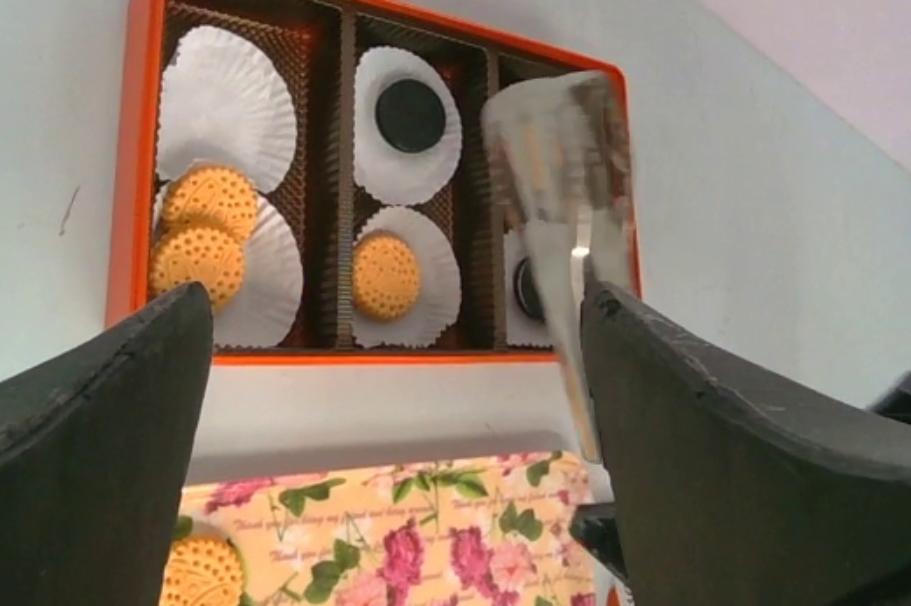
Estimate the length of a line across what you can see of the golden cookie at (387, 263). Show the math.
Physical span ≈ 5.1 cm
Edges: (387, 233), (387, 320)
Span in pixels = 320 - 233 = 87 px
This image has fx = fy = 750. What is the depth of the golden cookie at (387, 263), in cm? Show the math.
Depth = focal length * physical span / span in pixels = 750 * 5.1 / 87 = 44.0 cm
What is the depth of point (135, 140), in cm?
34.7
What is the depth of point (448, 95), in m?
0.482
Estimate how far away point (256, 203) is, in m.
0.394
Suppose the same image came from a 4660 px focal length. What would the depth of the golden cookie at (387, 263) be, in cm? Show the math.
Depth = focal length * physical span / span in pixels = 4660 * 5.1 / 87 = 273.2 cm
